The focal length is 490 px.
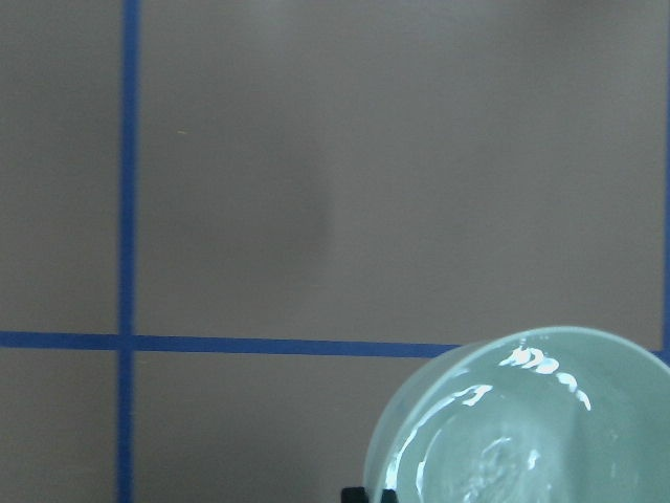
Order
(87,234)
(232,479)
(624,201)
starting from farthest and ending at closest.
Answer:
(624,201)
(232,479)
(87,234)

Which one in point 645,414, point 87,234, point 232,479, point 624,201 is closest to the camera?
point 645,414

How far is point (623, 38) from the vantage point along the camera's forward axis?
365 millimetres

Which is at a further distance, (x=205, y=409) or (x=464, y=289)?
(x=464, y=289)

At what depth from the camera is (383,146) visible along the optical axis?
334 millimetres

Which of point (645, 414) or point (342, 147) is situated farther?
point (342, 147)

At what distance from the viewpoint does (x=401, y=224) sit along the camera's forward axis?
0.339 meters

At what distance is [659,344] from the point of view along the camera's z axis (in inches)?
14.91

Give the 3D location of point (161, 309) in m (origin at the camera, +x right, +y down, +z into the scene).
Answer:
(-0.111, 0.036, 0.311)

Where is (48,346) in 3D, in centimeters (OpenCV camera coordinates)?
(-17.7, 5.7, 29.9)

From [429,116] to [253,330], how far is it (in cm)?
19.0

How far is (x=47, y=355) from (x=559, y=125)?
0.382m

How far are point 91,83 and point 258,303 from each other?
0.171 m

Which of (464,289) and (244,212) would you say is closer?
(244,212)

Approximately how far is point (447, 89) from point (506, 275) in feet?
0.456

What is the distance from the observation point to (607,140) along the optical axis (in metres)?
0.365

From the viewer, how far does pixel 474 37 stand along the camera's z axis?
343mm

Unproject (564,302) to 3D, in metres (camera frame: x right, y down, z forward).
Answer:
(0.172, 0.036, 0.363)

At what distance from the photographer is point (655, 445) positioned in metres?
0.191

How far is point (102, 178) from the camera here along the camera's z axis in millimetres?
302

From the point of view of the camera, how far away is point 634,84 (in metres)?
0.368

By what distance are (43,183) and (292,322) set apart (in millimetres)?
176
